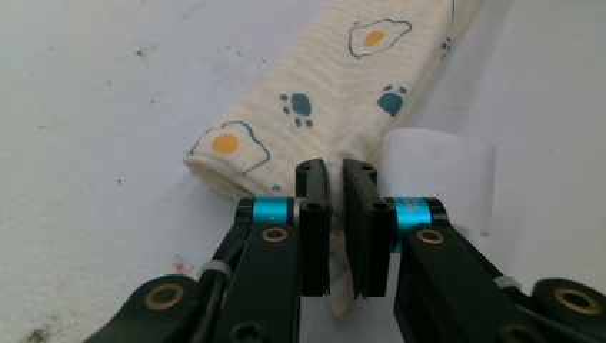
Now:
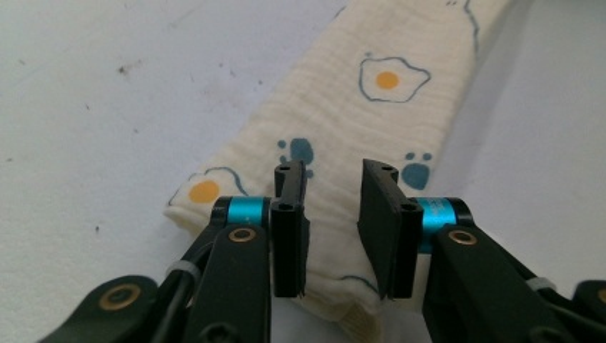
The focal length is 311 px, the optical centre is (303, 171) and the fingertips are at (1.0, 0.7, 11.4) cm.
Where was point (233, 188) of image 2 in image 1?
[249, 140]
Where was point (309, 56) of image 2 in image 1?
[304, 29]
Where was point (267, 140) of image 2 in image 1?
[271, 95]
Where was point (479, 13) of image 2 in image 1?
out of view
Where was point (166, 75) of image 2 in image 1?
[179, 56]
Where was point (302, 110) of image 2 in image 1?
[299, 72]
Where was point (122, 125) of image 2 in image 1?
[140, 97]
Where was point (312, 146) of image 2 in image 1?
[310, 101]
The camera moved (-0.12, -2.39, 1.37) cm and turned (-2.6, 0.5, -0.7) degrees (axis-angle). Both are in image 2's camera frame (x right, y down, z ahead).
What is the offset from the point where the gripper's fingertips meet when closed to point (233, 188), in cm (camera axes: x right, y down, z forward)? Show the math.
Same point in image 1: (249, 140)
Lens distortion: small
Corrected for the turn = (249, 140) rotated by (2.6, -0.5, 0.7) degrees = (246, 125)
Disparity in y = 125 - 188 = -63 px
Pixels from centre = 125 - 171 = -46 px
Depth = (focal length * move down - pixels from centre * move ahead) / disparity = (311 * (-2.39) - (-46) * 1.37) / (-63) = (-743.29 - (-63.02)) / (-63) = -680.27 / (-63) = 10.8 cm
Right of the camera = (x - centre x) * depth / focal length = (233 - 303) * 10.8 / 311 = -2.4 cm
Down from the camera = (y - centre y) * depth / focal length = (188 - 171) * 10.8 / 311 = 0.6 cm
From the fingertips = (right, down, depth) - fingertips = (-2.4, 0.6, 10.8) - (1.0, 0.7, 11.4) = (-3.4, -0.1, -0.6) cm
Would closing now pinch that exact spot? maybe
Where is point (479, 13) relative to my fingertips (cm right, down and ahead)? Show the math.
Same point in image 1: out of view, so can't triangulate
Depth by eye: about 16.9 cm
Right of the camera: about 9.7 cm
Down from the camera: about -8.7 cm
From the fingertips = (right, down, depth) - fingertips = (9.7, -8.7, 16.9) - (1.0, 0.7, 11.4) = (8.7, -9.4, 5.5) cm
Would closing now pinch that exact spot? no
